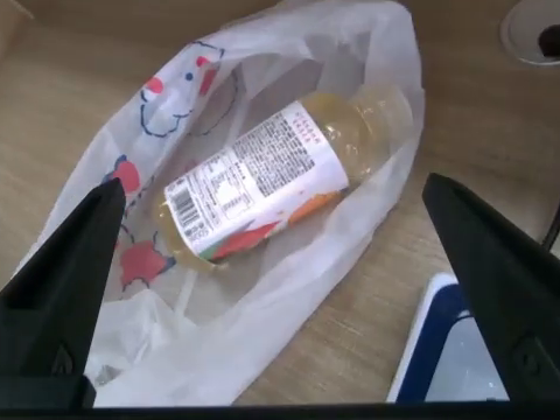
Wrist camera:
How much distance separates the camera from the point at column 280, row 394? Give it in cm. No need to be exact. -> ~25 cm
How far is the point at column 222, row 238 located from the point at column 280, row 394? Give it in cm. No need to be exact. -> ~11 cm
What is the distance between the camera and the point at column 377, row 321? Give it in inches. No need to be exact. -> ~10 in
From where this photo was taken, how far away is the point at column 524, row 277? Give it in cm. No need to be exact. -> ~8 cm
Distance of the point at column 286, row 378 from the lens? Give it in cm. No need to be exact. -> ~25 cm
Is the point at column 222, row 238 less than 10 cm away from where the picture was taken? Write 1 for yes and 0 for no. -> 0
